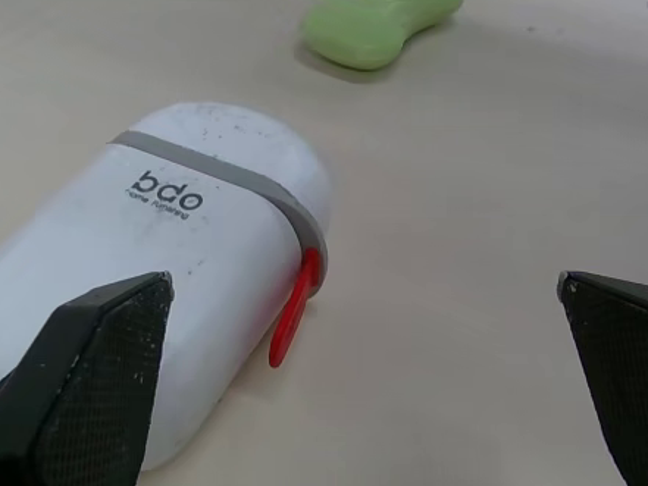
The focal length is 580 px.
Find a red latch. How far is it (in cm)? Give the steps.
Pixel: (309, 275)
Endpoints: (274, 366), (317, 251)
Size in pixels = √((317 - 274)² + (366 - 251)²) = 123 px
Real size ≈ 3.2 cm
Distance = focal length × real size / size in pixels = 580 × 3.2 / 123 = 15.1 cm
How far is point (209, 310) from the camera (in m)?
0.13
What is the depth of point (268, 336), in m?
0.16
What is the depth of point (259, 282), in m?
0.14
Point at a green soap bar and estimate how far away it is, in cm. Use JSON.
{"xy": [362, 24], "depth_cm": 24.2}
